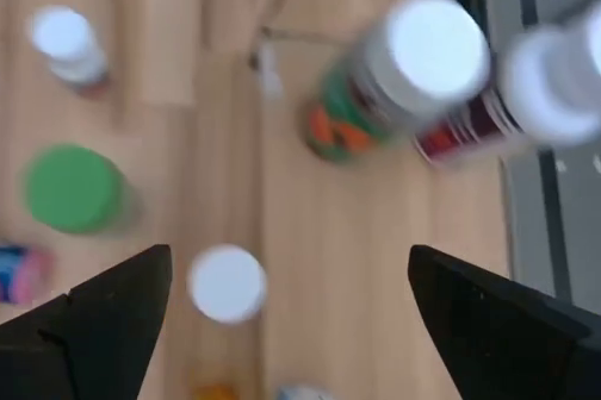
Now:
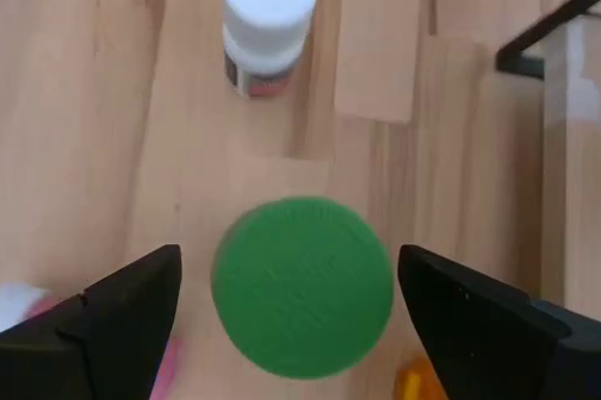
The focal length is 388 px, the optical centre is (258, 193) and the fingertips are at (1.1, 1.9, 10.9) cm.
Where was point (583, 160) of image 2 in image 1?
[273, 121]
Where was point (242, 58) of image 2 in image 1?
[63, 74]
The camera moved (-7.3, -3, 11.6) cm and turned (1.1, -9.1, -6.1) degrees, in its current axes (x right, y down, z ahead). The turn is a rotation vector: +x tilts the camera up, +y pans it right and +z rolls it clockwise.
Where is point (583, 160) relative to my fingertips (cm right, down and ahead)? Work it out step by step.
In image 1: (273, 121)
Lens distortion: small
Without the rotation = (273, 121) rotated by (-1.1, 9.1, 6.1) degrees = (343, 133)
Disparity in x = 343 - 583 = -240 px
Pixels from centre = 343 - 258 = 85 px
Depth = (focal length · move right - pixels from centre · move ahead) / disparity = (388 · (-7.3) - 85 · 11.6) / (-240) = (-2832.4 - 986) / (-240) = -3818.4 / (-240) = 15.9 cm
Right of the camera ≈ 13.5 cm
Down from the camera ≈ -1.4 cm
Offset = (right, down, depth) - fingertips = (13.5, -1.4, 15.9) - (1.1, 1.9, 10.9) = (12.4, -3.3, 5.0) cm
If I closed now, would that point be between the fingertips? no
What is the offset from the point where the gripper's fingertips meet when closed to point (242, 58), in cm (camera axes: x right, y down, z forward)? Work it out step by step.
In image 1: (63, 74)
Lens distortion: small
Without the rotation = (63, 74) rotated by (-1.1, 9.1, 6.1) degrees = (148, 73)
Disparity in x = 148 - 242 = -94 px
Pixels from centre = 148 - 258 = -110 px
Depth = (focal length · move right - pixels from centre · move ahead) / disparity = (388 · (-7.3) - (-110) · 11.6) / (-94) = (-2832.4 - (-1276)) / (-94) = -1556.4 / (-94) = 16.6 cm
Right of the camera = (x - centre x) · depth / focal length = (242 - 258) · 16.6 / 388 = -0.7 cm
Down from the camera = (y - centre y) · depth / focal length = (58 - 193) · 16.6 / 388 = -5.8 cm
Offset = (right, down, depth) - fingertips = (-0.7, -5.8, 16.6) - (1.1, 1.9, 10.9) = (-1.8, -7.7, 5.7) cm
If I closed now, would that point be between the fingertips? no
